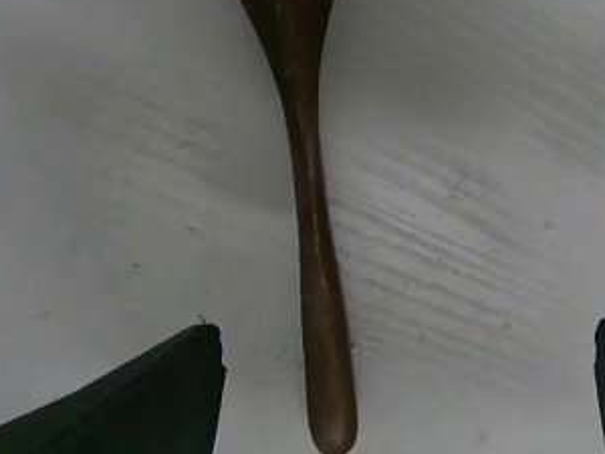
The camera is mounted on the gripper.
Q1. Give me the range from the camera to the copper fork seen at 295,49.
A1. 6 in.

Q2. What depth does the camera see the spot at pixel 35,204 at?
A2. 7 in.

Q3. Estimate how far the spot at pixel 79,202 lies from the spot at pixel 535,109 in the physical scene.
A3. 4 in.

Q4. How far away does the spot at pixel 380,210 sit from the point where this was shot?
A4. 7 in.

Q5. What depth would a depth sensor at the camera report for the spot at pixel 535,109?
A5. 6 in.

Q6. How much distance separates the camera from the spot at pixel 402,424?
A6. 8 in.

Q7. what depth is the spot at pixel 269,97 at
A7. 7 in.

